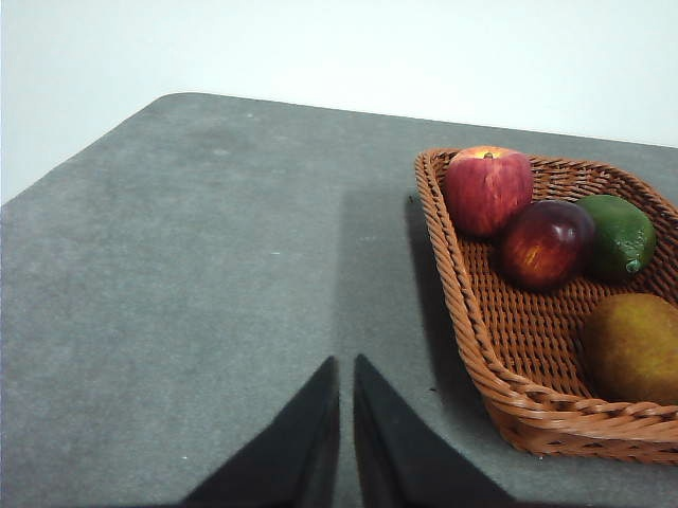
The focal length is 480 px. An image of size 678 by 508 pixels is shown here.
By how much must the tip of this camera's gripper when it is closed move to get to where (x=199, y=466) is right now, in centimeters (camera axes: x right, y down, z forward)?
(-6.8, 6.6, 9.6)

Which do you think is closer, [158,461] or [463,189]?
[158,461]

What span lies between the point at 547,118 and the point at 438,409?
22.96 inches

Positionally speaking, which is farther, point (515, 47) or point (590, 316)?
point (515, 47)

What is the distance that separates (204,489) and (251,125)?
0.59 meters

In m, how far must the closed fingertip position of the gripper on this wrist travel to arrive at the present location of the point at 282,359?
0.16

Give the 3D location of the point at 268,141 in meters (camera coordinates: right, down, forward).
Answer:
(-0.093, -0.135, 0.573)

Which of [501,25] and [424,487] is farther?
[501,25]

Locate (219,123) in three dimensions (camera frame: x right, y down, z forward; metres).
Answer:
(-0.161, -0.166, 0.609)

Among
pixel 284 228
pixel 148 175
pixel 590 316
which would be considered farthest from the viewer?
pixel 148 175

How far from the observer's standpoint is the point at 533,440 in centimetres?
22.4

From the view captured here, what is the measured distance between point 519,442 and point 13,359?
266 millimetres

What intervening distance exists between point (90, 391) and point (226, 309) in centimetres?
9.0

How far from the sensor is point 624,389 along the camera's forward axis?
0.806 feet

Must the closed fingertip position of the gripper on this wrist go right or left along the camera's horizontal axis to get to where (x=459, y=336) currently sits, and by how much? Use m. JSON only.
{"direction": "right", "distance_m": 0.051}

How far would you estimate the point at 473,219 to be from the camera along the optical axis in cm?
37.7

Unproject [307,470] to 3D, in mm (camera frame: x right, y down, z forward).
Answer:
(-6, 35, 79)

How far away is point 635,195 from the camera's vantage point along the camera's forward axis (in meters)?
0.40

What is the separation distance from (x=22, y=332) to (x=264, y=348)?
13.7 centimetres

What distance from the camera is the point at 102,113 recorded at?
702 millimetres

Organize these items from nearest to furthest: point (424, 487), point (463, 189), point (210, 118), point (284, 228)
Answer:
1. point (424, 487)
2. point (463, 189)
3. point (284, 228)
4. point (210, 118)

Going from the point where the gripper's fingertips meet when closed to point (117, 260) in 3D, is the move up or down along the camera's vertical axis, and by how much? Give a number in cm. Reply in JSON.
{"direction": "up", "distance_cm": 2.5}

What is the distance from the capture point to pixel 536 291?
334mm

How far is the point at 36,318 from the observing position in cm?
28.7

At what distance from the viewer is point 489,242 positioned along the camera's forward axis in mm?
394

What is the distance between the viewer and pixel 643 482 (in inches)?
9.24

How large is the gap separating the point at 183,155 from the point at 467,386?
38.2 centimetres
